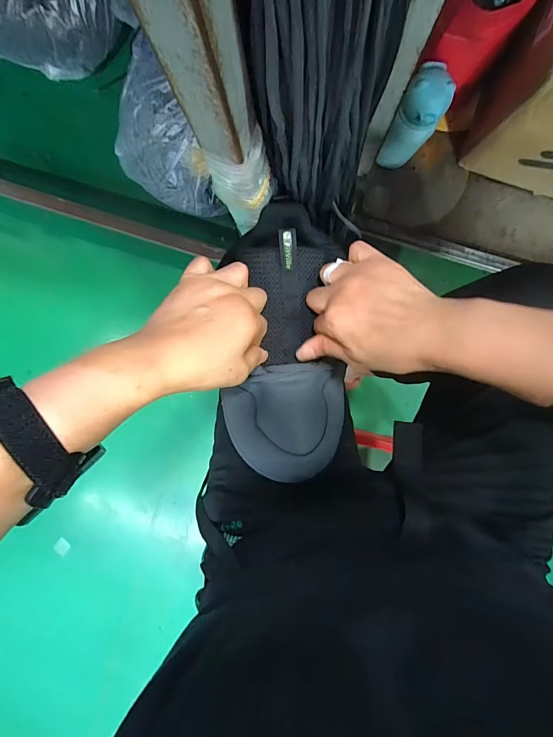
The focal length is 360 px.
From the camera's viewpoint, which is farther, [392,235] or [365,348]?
[392,235]

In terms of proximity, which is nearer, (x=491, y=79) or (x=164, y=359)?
(x=164, y=359)

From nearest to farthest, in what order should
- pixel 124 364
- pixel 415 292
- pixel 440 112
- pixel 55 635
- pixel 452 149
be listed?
pixel 124 364 < pixel 415 292 < pixel 440 112 < pixel 452 149 < pixel 55 635

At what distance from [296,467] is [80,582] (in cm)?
85.8

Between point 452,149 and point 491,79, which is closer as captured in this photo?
point 491,79

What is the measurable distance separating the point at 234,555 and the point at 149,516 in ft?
1.990

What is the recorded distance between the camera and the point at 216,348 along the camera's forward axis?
0.254 m

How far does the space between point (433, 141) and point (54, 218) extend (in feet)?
2.916

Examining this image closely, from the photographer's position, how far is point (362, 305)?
266 millimetres

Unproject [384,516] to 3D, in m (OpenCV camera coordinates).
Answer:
(0.102, 0.139, 0.338)

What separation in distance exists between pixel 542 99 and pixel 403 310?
42.6 cm

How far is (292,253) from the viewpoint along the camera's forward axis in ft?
1.042

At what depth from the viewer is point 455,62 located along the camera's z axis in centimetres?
50.4

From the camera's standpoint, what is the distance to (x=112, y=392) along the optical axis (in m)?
0.212

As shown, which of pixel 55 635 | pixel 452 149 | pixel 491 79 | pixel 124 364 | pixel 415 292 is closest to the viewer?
pixel 124 364

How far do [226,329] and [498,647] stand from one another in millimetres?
229

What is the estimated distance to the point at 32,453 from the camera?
190 mm

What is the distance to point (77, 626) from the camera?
0.858 metres

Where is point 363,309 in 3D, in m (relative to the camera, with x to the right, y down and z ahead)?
(0.064, -0.043, 0.265)

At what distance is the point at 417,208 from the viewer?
701 mm

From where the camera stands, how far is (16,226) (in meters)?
0.891

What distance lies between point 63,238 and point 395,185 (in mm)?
827

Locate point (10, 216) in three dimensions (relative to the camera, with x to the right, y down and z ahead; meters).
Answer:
(-0.647, -0.371, 0.874)
